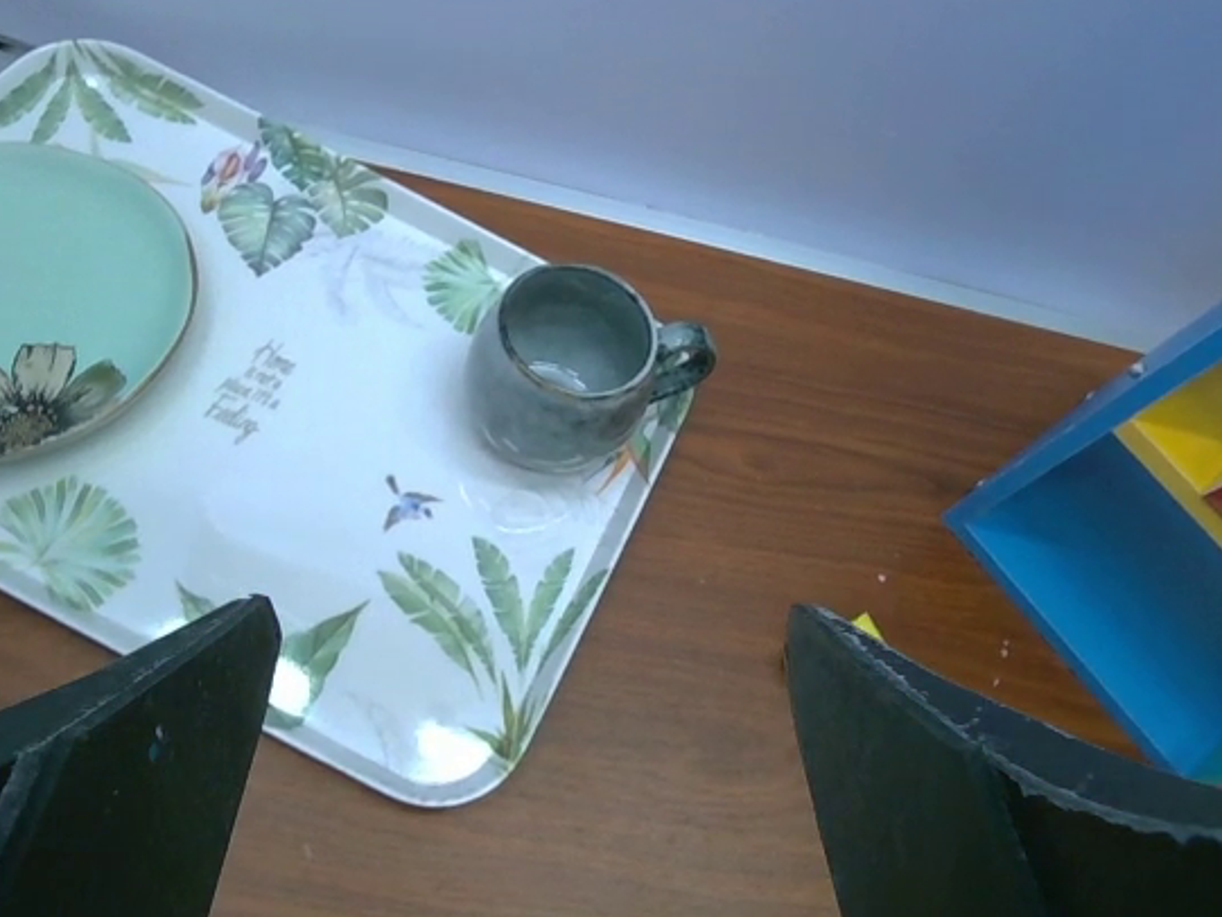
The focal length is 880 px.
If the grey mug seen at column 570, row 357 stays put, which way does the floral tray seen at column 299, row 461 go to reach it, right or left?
Right.
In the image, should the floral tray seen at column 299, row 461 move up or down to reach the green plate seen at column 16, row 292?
Up.
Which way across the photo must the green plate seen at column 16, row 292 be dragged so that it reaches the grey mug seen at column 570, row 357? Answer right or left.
Right.
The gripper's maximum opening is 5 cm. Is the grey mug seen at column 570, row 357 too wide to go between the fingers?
Yes.
